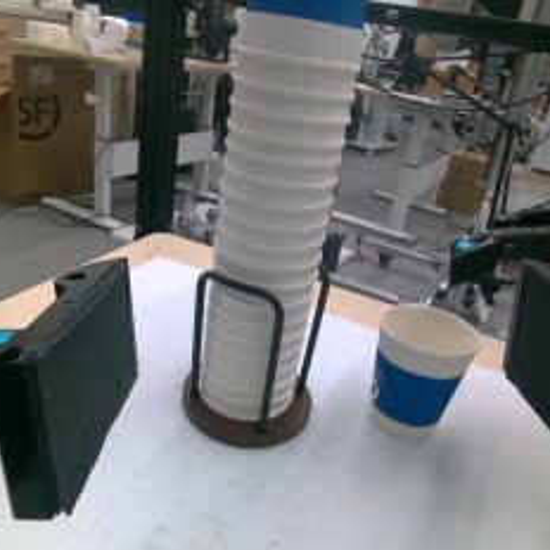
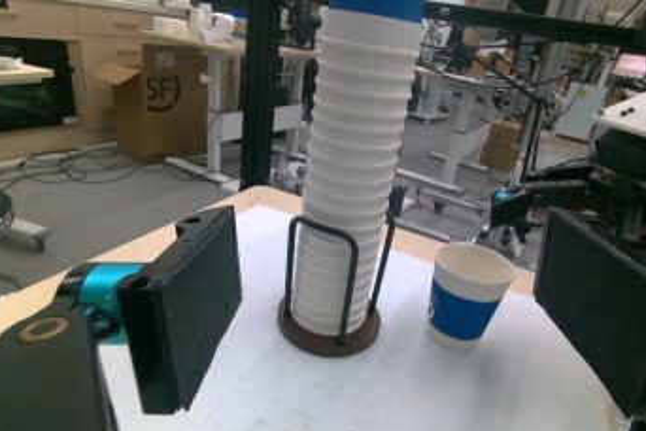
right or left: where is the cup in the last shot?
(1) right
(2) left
1
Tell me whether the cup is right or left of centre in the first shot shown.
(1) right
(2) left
1
